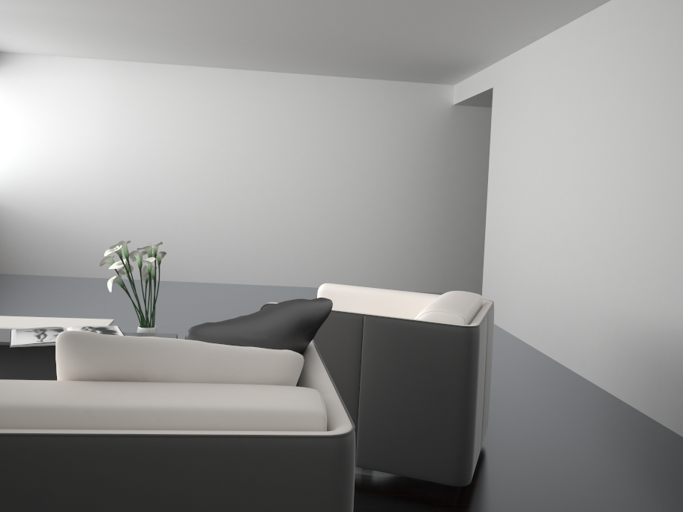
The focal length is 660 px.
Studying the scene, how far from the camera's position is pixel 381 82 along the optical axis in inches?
303

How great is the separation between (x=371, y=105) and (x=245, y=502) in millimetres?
6775

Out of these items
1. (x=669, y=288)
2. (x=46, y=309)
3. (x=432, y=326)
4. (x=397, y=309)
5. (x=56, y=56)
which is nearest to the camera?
(x=432, y=326)

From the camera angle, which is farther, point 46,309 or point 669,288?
point 46,309

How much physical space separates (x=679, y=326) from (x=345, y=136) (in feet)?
15.9

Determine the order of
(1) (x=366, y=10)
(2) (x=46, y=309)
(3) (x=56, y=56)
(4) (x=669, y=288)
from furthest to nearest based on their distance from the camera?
(3) (x=56, y=56), (2) (x=46, y=309), (1) (x=366, y=10), (4) (x=669, y=288)

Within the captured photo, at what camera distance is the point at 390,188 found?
7835 mm

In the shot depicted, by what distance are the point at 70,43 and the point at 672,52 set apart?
18.2ft

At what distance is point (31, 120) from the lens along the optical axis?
23.9 feet

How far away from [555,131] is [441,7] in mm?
1319

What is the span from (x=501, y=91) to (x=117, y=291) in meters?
4.31

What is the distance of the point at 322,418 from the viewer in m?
1.41

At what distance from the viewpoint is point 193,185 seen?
24.8 ft

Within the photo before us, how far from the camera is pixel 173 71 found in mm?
7410

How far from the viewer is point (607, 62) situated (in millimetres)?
4246

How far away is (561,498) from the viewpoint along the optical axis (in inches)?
107

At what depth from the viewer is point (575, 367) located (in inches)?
184

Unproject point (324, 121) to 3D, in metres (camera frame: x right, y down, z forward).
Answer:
(-0.20, -1.59, 7.66)

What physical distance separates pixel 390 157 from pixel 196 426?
6661 millimetres

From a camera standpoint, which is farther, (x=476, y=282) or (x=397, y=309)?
(x=476, y=282)

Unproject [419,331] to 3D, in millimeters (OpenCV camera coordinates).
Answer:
(303, 290, 2625)

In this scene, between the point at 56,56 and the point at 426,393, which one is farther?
the point at 56,56

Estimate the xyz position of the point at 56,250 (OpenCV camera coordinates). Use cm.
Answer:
(-324, -6, 748)
